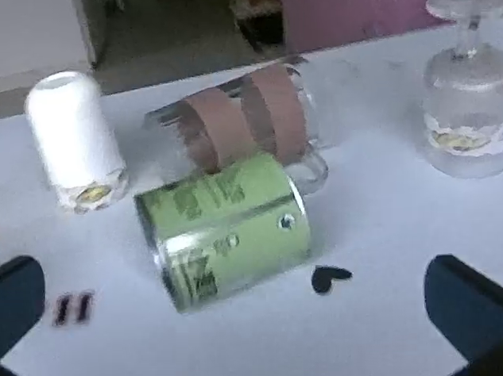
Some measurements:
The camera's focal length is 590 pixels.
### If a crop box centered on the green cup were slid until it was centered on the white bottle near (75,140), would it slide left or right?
left

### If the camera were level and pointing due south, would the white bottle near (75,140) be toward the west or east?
east

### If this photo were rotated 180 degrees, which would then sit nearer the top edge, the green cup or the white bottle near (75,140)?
the green cup

